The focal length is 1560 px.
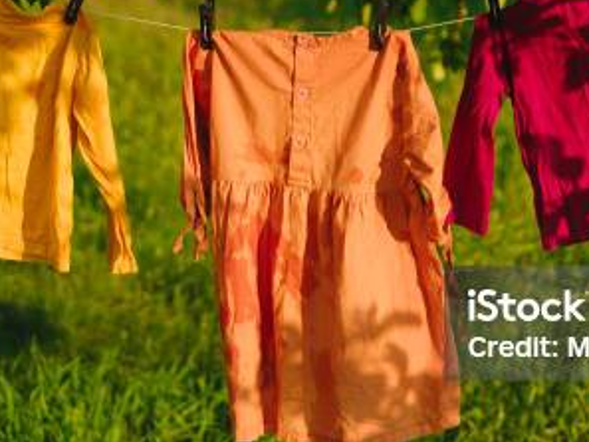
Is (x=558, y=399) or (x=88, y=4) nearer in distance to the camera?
(x=558, y=399)

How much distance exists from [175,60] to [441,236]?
170 inches

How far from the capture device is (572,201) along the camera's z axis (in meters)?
3.37

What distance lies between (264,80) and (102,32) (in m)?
4.64

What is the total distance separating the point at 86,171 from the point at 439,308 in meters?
3.17

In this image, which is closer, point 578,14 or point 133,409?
point 578,14

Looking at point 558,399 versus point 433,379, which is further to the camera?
point 558,399

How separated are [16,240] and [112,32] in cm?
447

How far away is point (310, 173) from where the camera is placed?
3247mm

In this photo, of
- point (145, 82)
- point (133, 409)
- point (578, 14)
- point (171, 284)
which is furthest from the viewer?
point (145, 82)

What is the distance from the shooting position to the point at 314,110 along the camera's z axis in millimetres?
3219

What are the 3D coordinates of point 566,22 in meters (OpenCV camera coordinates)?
(0.56, -0.41, 3.21)

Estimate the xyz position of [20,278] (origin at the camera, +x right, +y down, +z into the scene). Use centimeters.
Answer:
(-93, 19, 530)

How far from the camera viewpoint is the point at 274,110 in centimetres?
323

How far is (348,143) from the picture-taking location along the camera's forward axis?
3226 millimetres

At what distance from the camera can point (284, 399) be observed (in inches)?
132

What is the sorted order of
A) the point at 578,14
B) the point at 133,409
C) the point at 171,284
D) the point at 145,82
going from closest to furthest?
the point at 578,14 < the point at 133,409 < the point at 171,284 < the point at 145,82

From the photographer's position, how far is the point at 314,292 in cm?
332

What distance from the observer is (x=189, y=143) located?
3205 millimetres

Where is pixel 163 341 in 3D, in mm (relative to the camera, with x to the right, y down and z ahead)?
(-415, 383, 4955)

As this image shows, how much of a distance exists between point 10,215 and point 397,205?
2.77 feet

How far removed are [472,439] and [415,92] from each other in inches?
58.0

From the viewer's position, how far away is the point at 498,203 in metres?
5.88
